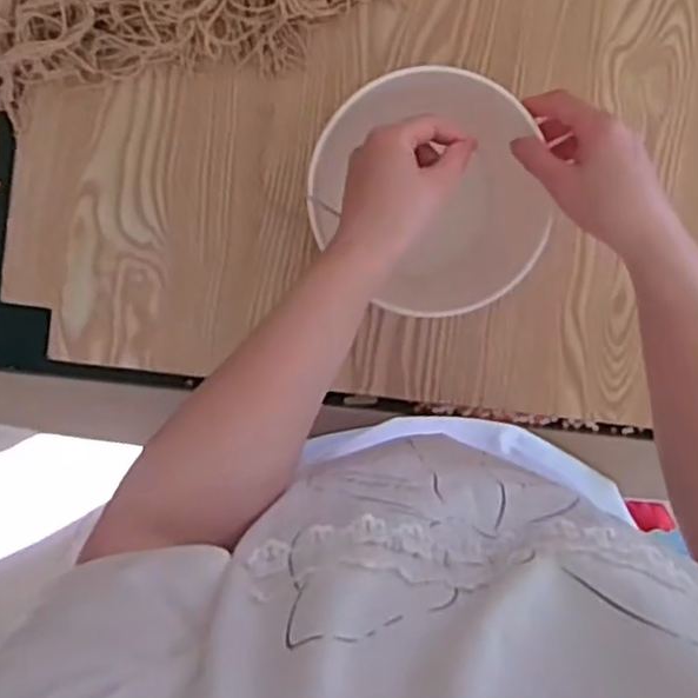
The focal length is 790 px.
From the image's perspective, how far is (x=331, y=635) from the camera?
304 mm

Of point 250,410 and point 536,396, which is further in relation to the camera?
point 536,396

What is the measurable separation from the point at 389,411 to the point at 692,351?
0.296 meters

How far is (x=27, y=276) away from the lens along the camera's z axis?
65.0 cm

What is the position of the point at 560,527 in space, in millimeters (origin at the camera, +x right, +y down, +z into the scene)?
(97, 81, 372)

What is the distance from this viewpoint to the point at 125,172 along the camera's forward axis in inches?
24.90

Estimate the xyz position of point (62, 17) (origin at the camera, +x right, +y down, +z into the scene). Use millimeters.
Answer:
(-211, -246, 567)

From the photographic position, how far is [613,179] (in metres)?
0.465

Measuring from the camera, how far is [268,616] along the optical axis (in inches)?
12.82

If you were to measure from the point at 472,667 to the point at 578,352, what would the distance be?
421 mm

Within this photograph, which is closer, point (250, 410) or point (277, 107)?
point (250, 410)

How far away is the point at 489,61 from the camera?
626 millimetres

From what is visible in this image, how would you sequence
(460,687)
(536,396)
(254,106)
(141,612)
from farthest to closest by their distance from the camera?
(536,396), (254,106), (141,612), (460,687)

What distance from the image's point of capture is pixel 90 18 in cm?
57.5

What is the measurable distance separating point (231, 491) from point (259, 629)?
0.420ft

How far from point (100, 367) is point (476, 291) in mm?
314

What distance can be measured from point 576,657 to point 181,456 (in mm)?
226

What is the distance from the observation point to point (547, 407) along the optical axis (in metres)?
0.690

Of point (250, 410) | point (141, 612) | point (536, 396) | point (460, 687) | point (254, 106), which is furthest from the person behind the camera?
point (536, 396)

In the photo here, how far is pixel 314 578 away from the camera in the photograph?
335mm

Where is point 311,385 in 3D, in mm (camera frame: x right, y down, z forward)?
(-22, 20, 472)

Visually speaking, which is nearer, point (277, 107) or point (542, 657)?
point (542, 657)

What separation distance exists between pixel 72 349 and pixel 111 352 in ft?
0.100
